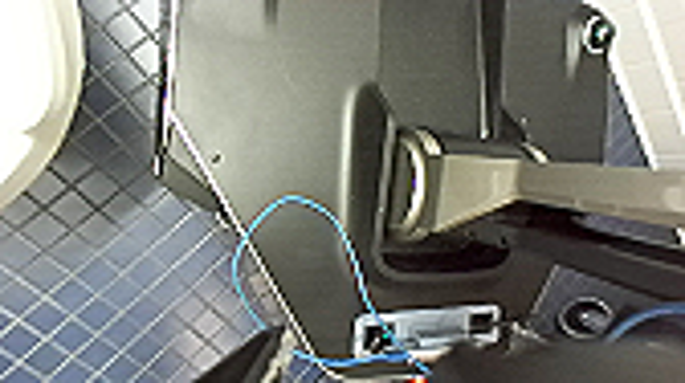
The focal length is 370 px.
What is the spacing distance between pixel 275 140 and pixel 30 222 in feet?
1.556

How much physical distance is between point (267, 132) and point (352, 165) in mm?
100

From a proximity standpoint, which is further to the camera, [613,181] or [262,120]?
[262,120]

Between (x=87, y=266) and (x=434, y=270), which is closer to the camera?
(x=434, y=270)

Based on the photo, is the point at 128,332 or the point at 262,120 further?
the point at 128,332

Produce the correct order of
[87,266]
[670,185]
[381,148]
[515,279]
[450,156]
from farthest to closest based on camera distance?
[87,266], [515,279], [381,148], [450,156], [670,185]

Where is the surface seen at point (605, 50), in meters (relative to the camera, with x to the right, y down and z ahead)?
(0.414, -0.233, 0.560)

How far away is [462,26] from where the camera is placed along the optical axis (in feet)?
1.711

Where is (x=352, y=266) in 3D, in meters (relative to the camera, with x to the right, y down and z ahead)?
(0.017, 0.075, 0.422)

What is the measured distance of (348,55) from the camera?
418 millimetres

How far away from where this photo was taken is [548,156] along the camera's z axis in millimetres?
527

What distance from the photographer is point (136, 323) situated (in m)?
0.654

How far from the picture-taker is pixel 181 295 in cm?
67.4

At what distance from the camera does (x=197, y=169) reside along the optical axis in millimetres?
370

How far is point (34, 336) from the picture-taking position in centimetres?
59.9

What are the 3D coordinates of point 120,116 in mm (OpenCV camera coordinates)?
(-358, -141, 599)

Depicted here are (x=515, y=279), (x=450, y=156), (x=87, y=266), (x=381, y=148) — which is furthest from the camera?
(x=87, y=266)

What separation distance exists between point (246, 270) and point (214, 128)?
39.4 centimetres

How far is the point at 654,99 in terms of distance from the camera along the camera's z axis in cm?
82.7

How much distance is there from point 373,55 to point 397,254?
251 millimetres

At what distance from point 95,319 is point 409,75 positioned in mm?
653

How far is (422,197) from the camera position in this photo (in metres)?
0.355

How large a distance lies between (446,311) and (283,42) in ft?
1.249
